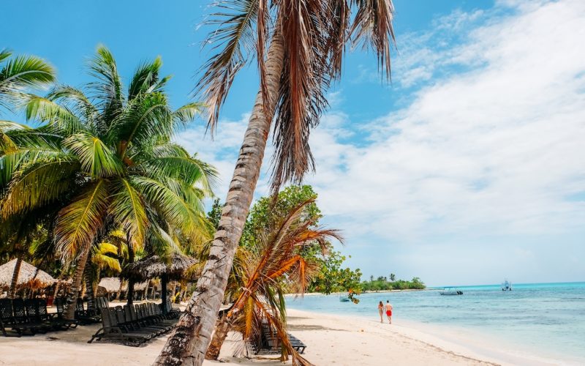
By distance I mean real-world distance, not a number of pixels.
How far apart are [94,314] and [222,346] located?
7.22m

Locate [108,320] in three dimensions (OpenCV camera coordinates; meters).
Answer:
(-3.95, 2.94, 8.41)

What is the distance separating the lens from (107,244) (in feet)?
87.2

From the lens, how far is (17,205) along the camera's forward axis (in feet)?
31.1

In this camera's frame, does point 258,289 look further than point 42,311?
No

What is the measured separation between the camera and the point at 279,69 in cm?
438

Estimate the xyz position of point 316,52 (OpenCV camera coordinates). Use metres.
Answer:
(0.33, -1.77, 5.31)

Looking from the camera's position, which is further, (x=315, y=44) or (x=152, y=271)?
(x=152, y=271)

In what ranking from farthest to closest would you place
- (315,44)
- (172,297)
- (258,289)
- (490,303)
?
1. (490,303)
2. (172,297)
3. (258,289)
4. (315,44)

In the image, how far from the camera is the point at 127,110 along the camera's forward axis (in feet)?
36.0

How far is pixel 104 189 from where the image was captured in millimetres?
10367

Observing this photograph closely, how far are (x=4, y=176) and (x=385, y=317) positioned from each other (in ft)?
101

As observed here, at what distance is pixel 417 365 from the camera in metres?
9.36

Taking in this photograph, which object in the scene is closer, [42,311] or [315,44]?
[315,44]

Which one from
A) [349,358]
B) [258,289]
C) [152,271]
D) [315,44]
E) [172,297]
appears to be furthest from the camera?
[172,297]

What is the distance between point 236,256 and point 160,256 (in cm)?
831

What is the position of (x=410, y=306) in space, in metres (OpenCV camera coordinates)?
(16.34, 17.05, 54.22)

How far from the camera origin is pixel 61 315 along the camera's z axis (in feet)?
37.7

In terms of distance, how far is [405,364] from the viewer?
30.6ft

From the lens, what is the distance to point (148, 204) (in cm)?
1201

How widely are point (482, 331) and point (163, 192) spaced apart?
2125 cm

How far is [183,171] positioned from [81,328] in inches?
215

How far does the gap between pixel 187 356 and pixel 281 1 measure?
3249 mm
